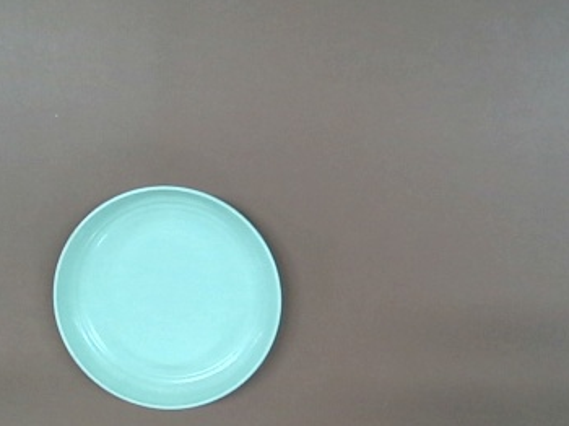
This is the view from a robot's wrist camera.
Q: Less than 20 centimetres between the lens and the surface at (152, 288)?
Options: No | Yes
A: No
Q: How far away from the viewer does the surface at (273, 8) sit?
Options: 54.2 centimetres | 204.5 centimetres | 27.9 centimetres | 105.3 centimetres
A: 54.2 centimetres
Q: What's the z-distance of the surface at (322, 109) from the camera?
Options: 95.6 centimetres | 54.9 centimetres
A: 54.9 centimetres
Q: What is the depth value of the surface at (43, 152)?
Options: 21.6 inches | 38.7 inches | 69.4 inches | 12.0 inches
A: 21.6 inches
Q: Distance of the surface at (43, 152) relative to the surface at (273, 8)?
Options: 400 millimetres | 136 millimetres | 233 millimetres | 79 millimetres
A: 233 millimetres
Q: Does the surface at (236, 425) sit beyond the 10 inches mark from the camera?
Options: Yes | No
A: Yes
